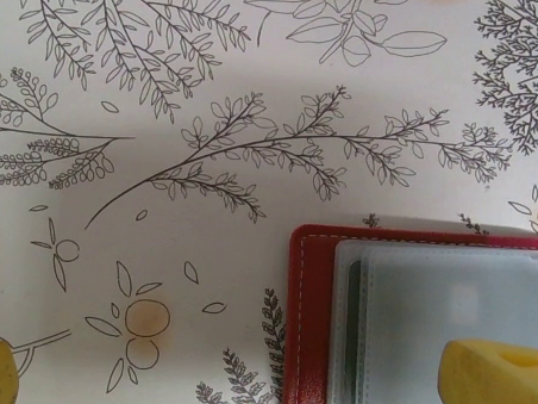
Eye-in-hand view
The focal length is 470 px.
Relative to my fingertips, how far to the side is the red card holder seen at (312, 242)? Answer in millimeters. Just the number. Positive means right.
+21
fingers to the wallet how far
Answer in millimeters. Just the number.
60
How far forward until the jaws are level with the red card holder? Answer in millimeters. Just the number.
48
